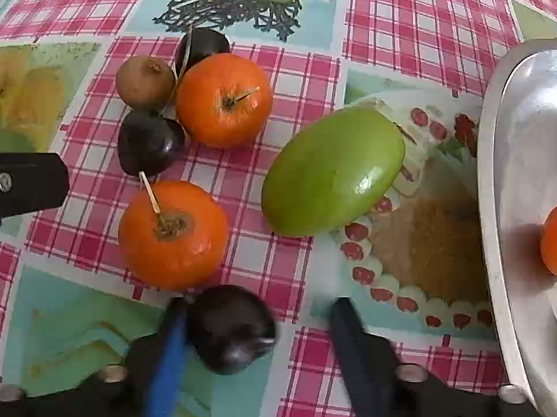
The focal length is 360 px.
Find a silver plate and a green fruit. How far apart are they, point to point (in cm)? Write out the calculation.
Silver plate: pixel (549, 132), depth: about 14.6 cm
Green fruit: pixel (337, 166), depth: about 11.1 cm
Gap in the image plane: about 14.3 cm
Depth gap = 14.6 - 11.1 = 3.5 cm
Total distance = sqrt(gap in the image plane^2 + depth gap^2) = sqrt(14.3^2 + 3.5^2) = 14.7 cm
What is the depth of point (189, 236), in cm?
10.6
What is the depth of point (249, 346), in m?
0.106
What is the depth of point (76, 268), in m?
0.133
